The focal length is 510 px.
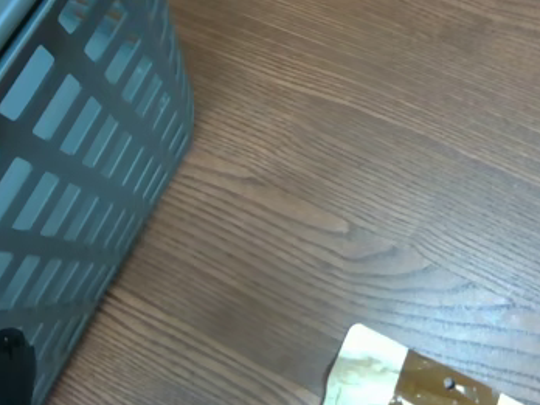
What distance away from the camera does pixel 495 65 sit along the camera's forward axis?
40.4cm

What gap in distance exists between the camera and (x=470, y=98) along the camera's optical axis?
400mm

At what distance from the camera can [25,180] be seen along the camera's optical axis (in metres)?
0.206

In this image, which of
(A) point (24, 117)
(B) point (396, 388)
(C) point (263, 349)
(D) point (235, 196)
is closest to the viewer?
(A) point (24, 117)

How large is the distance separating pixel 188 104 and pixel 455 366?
267 mm

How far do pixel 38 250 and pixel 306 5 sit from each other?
302mm

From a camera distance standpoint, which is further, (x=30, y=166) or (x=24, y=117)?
(x=30, y=166)

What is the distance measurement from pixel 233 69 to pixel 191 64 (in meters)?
0.036

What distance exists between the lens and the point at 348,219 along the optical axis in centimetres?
38.8

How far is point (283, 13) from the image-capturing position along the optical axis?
0.429 metres

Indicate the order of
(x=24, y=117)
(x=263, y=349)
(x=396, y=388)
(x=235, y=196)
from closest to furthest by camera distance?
1. (x=24, y=117)
2. (x=396, y=388)
3. (x=263, y=349)
4. (x=235, y=196)

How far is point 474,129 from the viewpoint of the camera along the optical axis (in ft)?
1.294

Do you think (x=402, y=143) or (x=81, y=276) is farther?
(x=402, y=143)

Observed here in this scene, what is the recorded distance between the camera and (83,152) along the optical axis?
24.2 centimetres

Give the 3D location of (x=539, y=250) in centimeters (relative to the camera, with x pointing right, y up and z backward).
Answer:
(20.4, -3.6, -37.1)

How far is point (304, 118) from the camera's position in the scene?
1.338ft

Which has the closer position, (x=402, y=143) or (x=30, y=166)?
(x=30, y=166)

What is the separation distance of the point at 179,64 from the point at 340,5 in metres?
0.187

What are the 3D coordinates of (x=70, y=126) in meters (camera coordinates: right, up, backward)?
(-0.084, 0.032, -0.216)

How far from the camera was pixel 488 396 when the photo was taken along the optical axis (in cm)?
35.1

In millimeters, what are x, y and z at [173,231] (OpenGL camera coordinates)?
(-75, -22, -397)

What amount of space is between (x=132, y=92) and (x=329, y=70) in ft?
0.651

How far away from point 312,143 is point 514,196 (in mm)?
162
